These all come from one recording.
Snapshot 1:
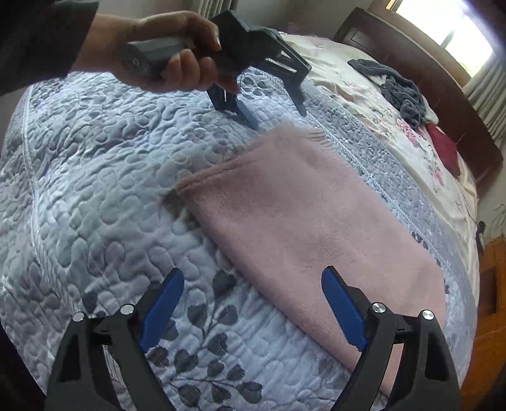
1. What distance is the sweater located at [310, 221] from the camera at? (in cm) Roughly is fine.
Approximately 22 cm
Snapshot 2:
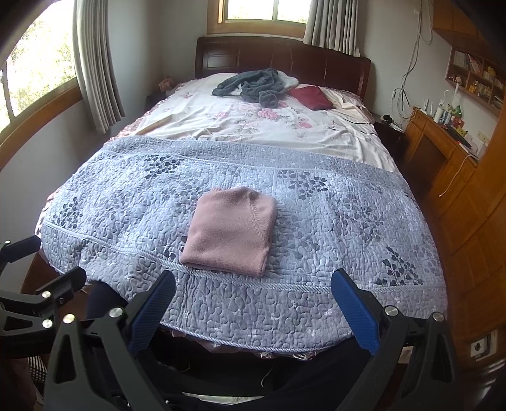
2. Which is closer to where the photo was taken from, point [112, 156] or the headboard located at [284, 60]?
Point [112, 156]
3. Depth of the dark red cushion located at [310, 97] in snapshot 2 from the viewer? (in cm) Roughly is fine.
Approximately 128 cm
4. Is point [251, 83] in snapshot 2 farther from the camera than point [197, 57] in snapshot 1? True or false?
True
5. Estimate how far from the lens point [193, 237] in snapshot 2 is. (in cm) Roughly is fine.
Approximately 48 cm
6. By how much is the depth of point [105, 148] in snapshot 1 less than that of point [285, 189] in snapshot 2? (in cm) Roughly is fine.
52 cm
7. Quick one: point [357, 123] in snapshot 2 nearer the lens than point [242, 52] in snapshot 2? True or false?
True
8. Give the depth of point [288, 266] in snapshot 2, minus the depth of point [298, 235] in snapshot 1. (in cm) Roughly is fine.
28 cm
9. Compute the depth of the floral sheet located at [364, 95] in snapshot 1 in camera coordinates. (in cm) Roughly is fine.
Approximately 56 cm
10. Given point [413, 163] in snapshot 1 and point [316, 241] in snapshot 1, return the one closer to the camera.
Point [316, 241] in snapshot 1
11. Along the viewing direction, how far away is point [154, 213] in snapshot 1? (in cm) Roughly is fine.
Approximately 16 cm
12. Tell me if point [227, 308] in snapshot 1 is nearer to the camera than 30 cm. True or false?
True
